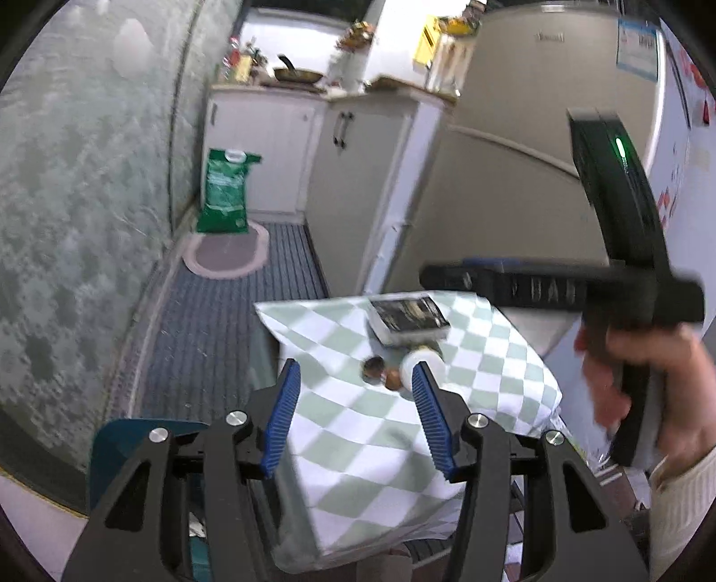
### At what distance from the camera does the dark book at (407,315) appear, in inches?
10.5 in

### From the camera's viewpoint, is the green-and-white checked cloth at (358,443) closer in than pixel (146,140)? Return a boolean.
true

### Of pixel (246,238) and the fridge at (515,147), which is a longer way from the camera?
pixel (246,238)

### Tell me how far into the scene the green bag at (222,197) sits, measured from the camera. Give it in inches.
44.9 in

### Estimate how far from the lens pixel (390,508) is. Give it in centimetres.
14.3 cm

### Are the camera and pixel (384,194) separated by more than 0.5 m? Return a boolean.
true

